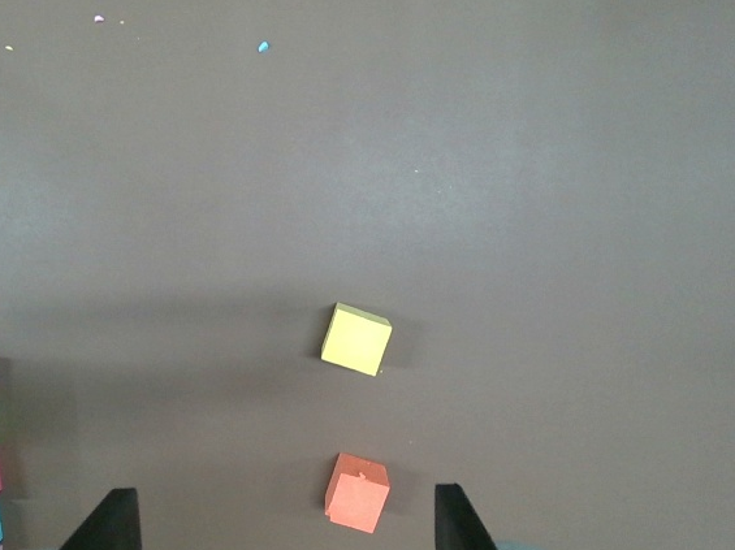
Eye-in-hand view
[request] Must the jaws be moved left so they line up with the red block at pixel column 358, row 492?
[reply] no
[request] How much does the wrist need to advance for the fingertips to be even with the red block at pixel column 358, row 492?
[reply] 38.9 cm
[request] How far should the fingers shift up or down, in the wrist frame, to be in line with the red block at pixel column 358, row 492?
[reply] down by 19.6 cm
